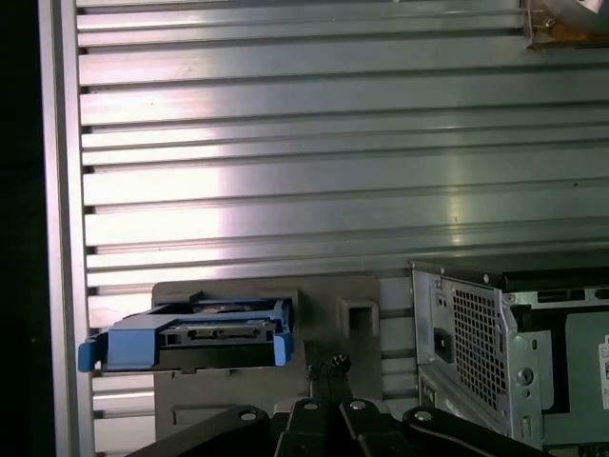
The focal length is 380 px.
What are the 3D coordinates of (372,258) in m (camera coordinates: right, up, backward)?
(0.068, -0.024, -0.370)

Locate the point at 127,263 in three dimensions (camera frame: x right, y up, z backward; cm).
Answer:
(-17.1, -2.9, -36.6)

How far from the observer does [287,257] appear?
1.210 ft

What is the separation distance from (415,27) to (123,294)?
0.39 m

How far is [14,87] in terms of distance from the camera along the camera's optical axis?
1160 mm

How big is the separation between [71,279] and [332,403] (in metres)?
0.34

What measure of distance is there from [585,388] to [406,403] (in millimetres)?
182

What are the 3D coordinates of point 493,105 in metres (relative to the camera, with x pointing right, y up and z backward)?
(0.192, 0.130, -0.377)

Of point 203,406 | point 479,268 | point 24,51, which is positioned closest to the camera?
point 479,268

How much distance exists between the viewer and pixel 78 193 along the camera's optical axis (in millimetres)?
367

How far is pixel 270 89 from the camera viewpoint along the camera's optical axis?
371mm

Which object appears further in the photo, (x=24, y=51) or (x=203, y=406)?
(x=24, y=51)

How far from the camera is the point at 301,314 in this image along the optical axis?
36.1 centimetres

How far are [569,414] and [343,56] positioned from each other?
341 mm

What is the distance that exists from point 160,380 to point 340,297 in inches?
7.36

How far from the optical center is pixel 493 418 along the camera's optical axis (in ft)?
0.74

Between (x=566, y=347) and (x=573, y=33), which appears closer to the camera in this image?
(x=566, y=347)

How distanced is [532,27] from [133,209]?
17.06 inches

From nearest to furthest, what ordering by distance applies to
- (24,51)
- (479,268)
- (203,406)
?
1. (479,268)
2. (203,406)
3. (24,51)

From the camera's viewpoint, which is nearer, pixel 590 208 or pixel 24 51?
pixel 590 208

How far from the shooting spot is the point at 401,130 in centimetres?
37.4

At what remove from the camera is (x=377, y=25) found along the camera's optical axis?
1.228 ft

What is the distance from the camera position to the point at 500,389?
0.21 m
